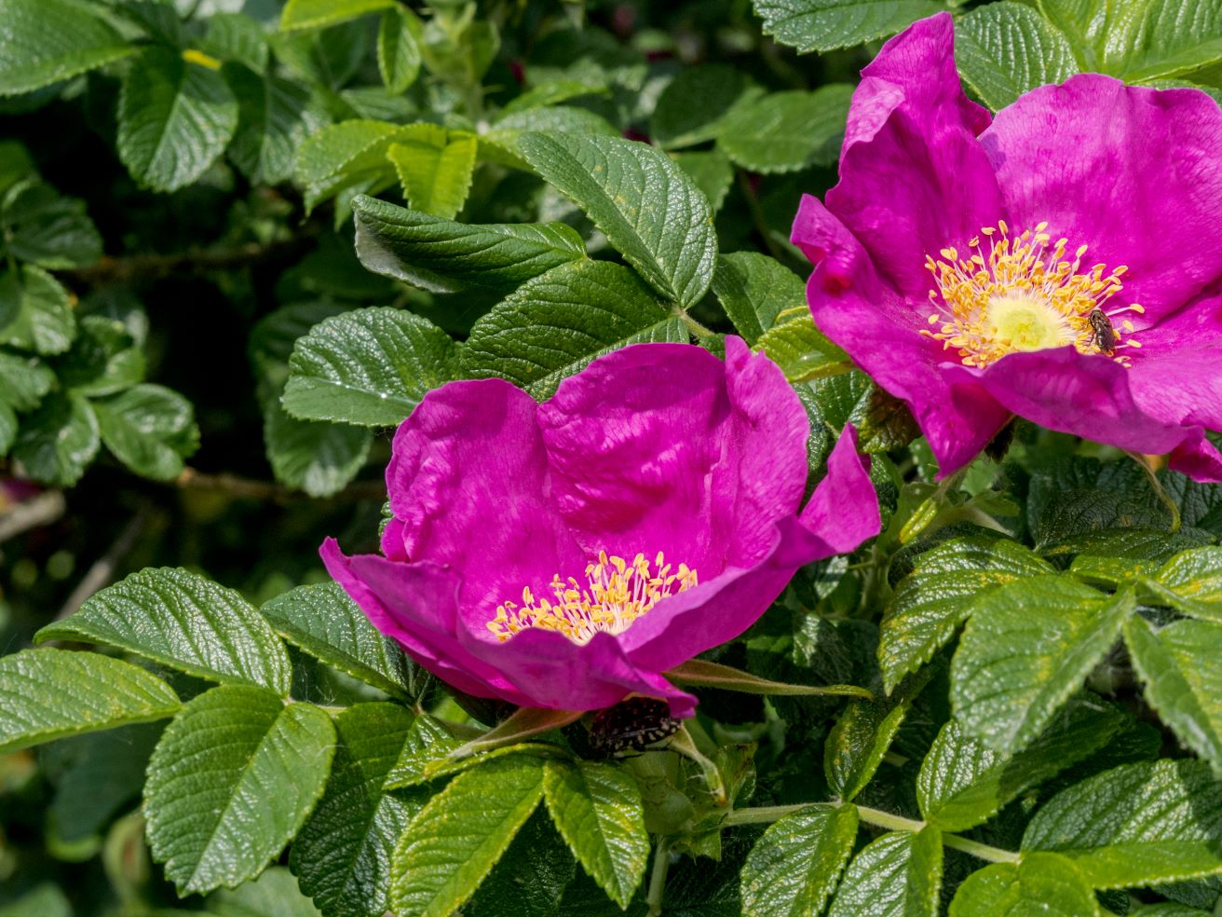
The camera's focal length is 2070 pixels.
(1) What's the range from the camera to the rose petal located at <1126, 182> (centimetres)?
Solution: Roughly 29.5 cm.
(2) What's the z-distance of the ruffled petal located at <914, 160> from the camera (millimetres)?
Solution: About 290 mm.
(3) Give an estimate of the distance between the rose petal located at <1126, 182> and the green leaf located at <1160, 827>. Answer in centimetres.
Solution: I'd say 9.1 cm.
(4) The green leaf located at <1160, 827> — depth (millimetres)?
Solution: Looks like 267 mm.
